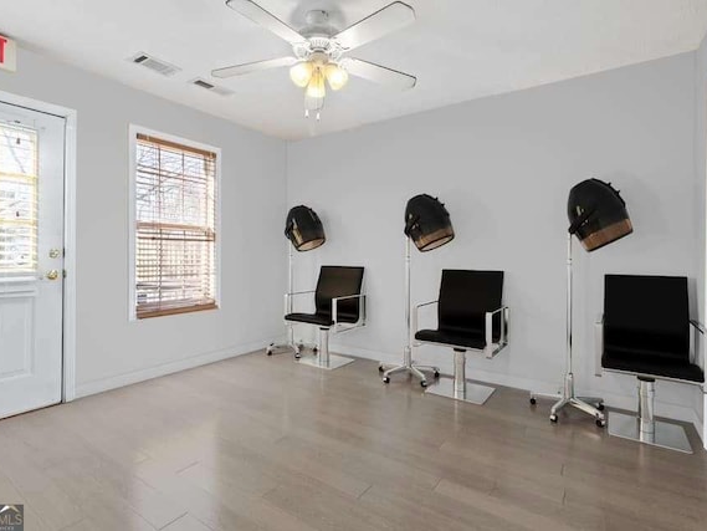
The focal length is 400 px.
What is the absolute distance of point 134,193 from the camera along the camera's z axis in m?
3.46

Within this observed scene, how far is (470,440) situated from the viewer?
8.26 feet

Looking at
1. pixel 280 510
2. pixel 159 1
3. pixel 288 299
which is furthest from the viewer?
pixel 288 299

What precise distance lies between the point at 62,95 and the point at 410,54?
103 inches

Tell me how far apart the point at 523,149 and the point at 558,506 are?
2679mm

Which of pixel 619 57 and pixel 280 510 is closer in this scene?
pixel 280 510

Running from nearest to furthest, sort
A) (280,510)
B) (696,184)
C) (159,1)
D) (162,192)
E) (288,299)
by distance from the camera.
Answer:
(280,510) < (159,1) < (696,184) < (162,192) < (288,299)

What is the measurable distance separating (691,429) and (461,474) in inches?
69.3

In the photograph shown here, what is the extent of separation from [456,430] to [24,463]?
2.54m

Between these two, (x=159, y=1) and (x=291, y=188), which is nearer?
(x=159, y=1)

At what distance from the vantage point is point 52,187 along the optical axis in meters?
2.96

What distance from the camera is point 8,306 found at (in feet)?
9.00

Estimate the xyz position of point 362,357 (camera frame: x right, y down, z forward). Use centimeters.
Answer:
(9, 101, 441)

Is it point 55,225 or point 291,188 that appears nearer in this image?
point 55,225

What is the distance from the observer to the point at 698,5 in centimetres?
230

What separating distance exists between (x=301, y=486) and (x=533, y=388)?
229cm

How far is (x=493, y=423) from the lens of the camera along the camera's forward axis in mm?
2785

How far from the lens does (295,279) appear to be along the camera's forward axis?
501 cm

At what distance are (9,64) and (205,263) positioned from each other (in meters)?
2.16

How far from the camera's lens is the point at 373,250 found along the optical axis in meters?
4.33

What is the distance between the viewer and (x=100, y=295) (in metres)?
3.22

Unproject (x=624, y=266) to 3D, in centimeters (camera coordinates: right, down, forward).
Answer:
(203, 1, 305)

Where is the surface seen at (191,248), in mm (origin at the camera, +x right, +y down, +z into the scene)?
(-1646, -177, 4010)
